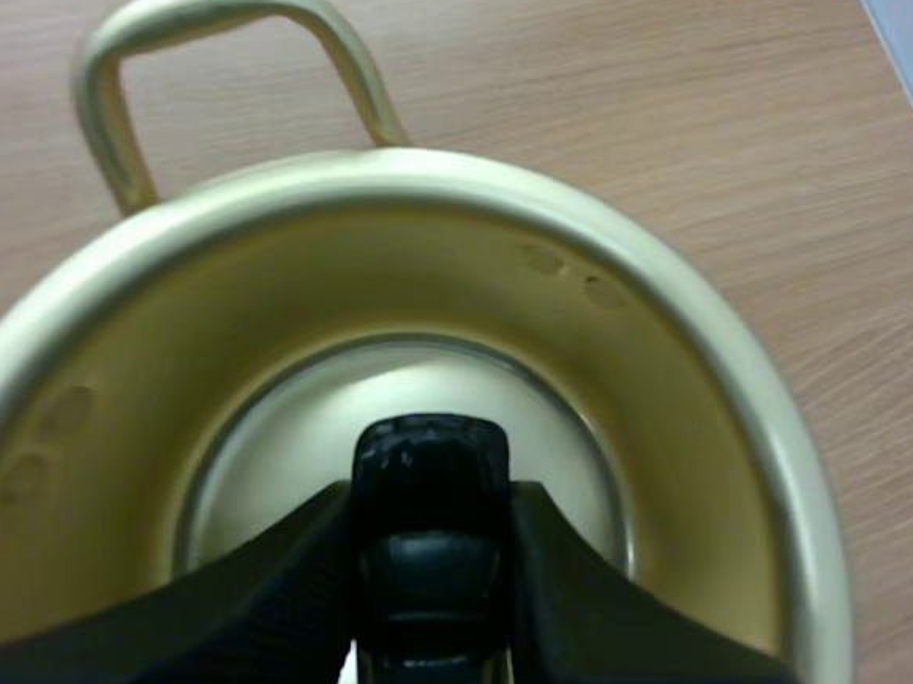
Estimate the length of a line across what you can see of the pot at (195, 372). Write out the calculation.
True span ≈ 13.8 cm
Opposite edges: (23, 298), (769, 362)
Span in pixels = √((769 − 23)² + (362 − 298)²) = 749 px
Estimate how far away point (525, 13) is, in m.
0.22
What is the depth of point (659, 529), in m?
0.16
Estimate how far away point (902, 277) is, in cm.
20.6
